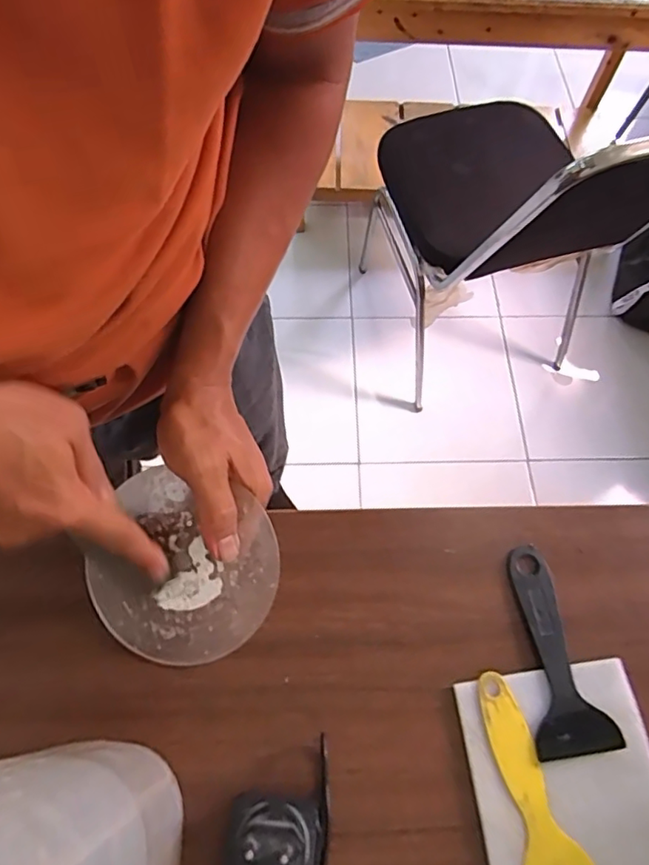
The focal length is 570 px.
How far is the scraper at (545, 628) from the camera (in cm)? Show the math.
Edges: (530, 545), (566, 759)
Physical size ≈ 15.4 cm
Size in pixels = √((566 - 530)² + (759 - 545)²) = 217 px
Depth = focal length × physical size / size in pixels = 570 × 15.4 / 217 = 40.5 cm
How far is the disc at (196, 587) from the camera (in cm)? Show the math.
Edges: (162, 465), (162, 666)
Physical size ≈ 14.0 cm
Size in pixels = 666 - 465 = 201 px
Depth = focal length × physical size / size in pixels = 570 × 14.0 / 201 = 39.7 cm
